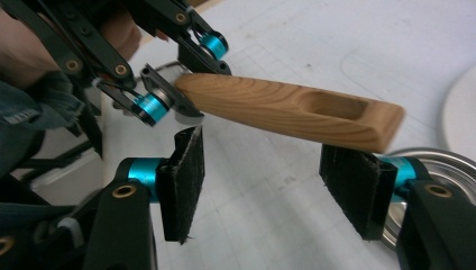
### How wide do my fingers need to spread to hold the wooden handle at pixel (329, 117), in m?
0.019 metres

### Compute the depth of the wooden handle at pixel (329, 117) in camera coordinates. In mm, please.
82 millimetres

